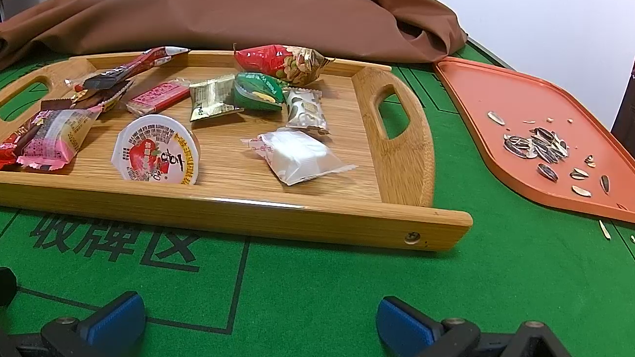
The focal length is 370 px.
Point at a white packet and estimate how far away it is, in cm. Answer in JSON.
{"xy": [295, 156], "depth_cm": 20.6}
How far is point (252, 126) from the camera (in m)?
0.27
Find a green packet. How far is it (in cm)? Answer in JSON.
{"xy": [260, 92], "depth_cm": 27.3}
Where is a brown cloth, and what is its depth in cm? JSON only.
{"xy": [357, 12], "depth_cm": 48.4}
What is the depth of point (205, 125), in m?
0.27
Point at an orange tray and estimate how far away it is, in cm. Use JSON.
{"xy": [477, 87], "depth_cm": 40.4}
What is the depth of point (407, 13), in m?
0.51
